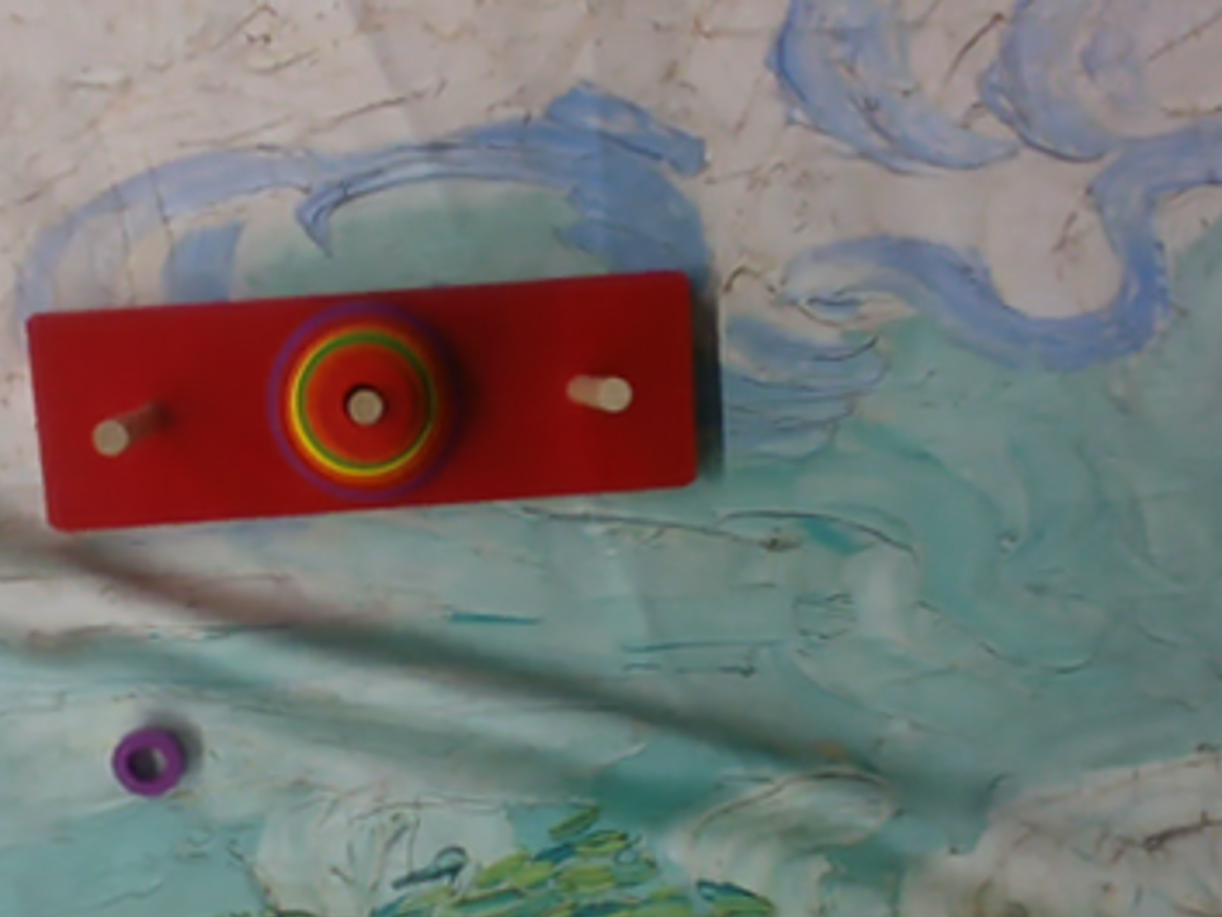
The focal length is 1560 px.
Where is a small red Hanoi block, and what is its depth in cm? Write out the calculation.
Position in the image: (435, 397)
Opposite edges: (41, 424), (692, 380)
Apparent span = √((692 - 41)² + (424 - 380)²) = 652 px
Physical span ≈ 17.8 cm
Distance = focal length · physical span / apparent span = 1560 · 17.8 / 652 = 42.6 cm
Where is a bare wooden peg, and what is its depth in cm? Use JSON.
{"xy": [598, 394], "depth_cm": 37.4}
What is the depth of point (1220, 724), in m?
0.461
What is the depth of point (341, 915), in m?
0.459
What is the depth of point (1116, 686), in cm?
45.9
